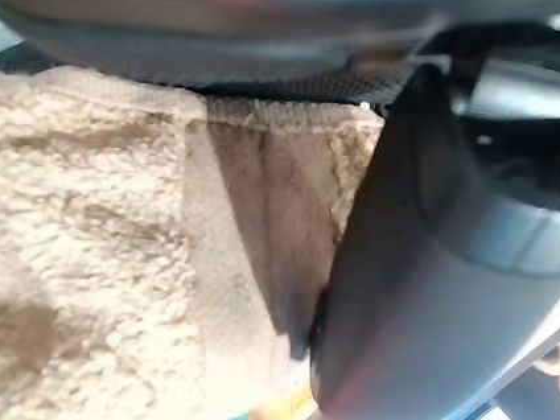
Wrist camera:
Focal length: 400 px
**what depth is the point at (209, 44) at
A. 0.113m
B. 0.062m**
B

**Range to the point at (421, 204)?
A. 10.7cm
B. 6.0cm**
B

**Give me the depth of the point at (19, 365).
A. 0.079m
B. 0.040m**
A

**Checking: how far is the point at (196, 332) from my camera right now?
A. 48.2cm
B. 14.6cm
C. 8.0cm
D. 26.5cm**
C

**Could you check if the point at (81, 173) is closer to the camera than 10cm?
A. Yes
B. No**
A

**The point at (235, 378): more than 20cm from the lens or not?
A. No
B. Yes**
A

